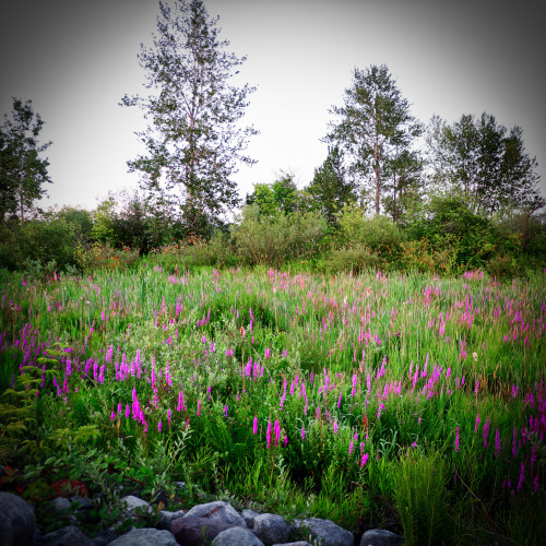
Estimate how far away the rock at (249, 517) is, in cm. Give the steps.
Edges: (254, 511), (247, 527)
Actual size ~ 8.4 cm
Size in the image = sqrt((254 - 247)**2 + (527 - 511)**2) = 17 px
Focal length ~ 310 px
Depth = focal length * actual size / size in the image = 310 * 8.4 / 17 = 153.2 cm
